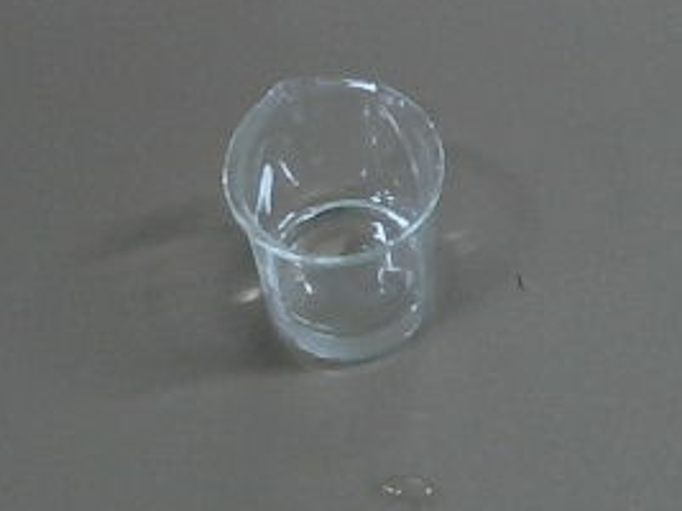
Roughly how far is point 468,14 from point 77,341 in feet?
0.496

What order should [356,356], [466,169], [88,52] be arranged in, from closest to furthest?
[356,356], [466,169], [88,52]

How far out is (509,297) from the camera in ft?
1.029

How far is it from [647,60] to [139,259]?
0.520ft

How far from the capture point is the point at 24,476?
0.987 feet

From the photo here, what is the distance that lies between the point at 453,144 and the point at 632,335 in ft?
0.244

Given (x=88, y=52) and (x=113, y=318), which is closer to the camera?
(x=113, y=318)

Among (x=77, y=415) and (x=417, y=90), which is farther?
(x=417, y=90)

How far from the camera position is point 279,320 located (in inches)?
12.10

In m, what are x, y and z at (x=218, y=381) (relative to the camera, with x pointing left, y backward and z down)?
(0.032, -0.309, 0.033)

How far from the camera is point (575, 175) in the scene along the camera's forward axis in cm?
32.9

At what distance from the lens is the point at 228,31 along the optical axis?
361 mm

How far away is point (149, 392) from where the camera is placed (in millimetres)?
309

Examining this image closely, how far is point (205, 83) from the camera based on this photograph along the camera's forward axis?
0.352 m

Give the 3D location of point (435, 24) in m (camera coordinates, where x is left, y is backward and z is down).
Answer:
(-0.029, -0.356, -0.071)

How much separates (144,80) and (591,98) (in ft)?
0.436

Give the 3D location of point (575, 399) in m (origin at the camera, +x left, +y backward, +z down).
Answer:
(-0.059, -0.299, 0.036)

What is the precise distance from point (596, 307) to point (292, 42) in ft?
0.403

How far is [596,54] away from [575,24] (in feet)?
0.041

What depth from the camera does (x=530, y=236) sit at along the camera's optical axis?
1.054ft

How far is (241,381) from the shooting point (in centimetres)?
30.8

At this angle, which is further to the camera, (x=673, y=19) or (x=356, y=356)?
(x=673, y=19)

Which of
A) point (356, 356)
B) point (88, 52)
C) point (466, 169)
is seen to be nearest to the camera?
point (356, 356)
